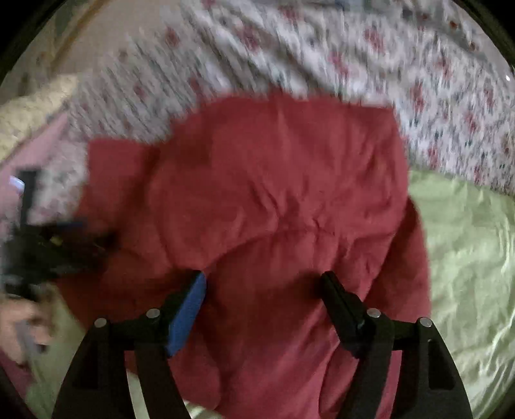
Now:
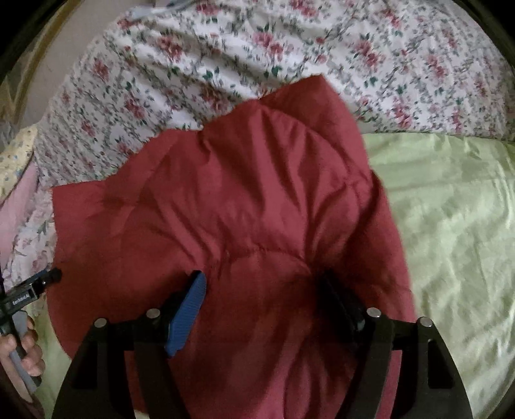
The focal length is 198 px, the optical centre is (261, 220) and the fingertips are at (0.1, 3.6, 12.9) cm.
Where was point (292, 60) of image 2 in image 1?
[356, 88]
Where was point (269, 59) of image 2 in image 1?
[338, 82]
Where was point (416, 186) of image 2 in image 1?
[433, 220]
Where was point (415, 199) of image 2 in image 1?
[431, 230]
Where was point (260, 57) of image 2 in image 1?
[331, 78]
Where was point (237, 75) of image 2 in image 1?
[306, 88]
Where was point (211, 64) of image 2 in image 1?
[285, 69]
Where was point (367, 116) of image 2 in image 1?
[406, 154]
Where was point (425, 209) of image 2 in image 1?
[437, 240]
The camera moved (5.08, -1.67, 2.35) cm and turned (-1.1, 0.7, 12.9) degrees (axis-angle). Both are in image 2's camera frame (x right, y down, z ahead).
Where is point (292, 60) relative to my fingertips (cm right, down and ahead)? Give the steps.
Same point in image 1: (356, 88)
Lens distortion: too large to triangulate
Depth by eye ≈ 19.7 cm
Right of the camera ≈ 4.1 cm
Down from the camera ≈ -21.1 cm
Offset = (right, down, depth) - fingertips = (4.1, -21.1, 19.7) - (0.1, 3.6, 12.9) = (4.0, -24.7, 6.8) cm
Is that point where the fingertips would close? no
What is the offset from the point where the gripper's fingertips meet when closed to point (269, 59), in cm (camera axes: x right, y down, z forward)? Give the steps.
Same point in image 1: (338, 82)
Lens distortion: too large to triangulate
Depth by eye ≈ 19.6 cm
Right of the camera ≈ 1.1 cm
Down from the camera ≈ -20.9 cm
Offset = (right, down, depth) - fingertips = (1.1, -20.9, 19.6) - (0.1, 3.6, 12.9) = (1.0, -24.5, 6.7) cm
Is that point where the fingertips would close? no
